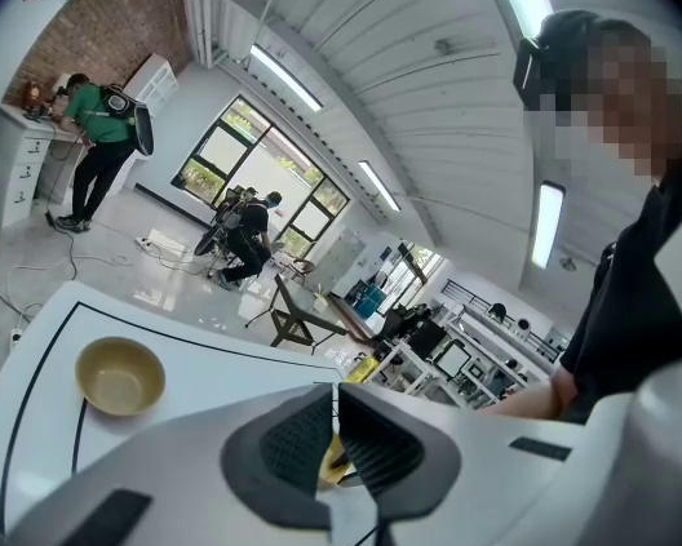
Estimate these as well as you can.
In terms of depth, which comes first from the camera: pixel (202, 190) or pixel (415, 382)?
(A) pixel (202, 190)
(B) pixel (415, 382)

(B)

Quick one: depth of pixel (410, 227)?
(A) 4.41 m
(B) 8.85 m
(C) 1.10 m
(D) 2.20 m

(A)

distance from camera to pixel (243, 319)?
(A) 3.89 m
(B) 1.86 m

(B)

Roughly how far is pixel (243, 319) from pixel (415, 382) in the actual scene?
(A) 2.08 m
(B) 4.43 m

(A)

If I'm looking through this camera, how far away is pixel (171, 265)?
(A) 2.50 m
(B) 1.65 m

(B)

